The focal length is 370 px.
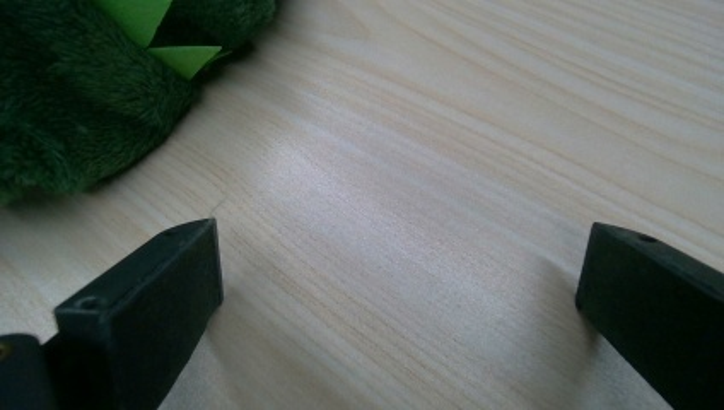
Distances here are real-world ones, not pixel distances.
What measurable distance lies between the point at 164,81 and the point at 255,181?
0.139ft

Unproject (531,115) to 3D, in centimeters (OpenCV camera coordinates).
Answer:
(5.8, -3.0, 12.5)

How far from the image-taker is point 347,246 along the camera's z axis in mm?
104

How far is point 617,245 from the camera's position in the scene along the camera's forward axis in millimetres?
73

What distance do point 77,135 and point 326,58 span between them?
8.2 centimetres

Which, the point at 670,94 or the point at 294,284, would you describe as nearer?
the point at 294,284

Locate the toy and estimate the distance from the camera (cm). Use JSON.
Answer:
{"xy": [77, 94], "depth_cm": 9.8}

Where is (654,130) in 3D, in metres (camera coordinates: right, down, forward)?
(0.097, -0.024, 0.122)

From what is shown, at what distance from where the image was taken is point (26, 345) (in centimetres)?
4.4

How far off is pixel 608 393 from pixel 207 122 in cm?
13.6

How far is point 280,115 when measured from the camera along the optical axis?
125 millimetres

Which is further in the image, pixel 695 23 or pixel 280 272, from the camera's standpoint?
pixel 695 23

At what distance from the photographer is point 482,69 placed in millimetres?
135

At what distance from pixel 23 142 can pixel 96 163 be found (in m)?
0.016

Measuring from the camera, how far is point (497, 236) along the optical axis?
0.105 m

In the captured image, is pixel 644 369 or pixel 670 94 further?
pixel 670 94

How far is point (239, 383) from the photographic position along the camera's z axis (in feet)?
0.288

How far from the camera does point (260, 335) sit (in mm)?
93
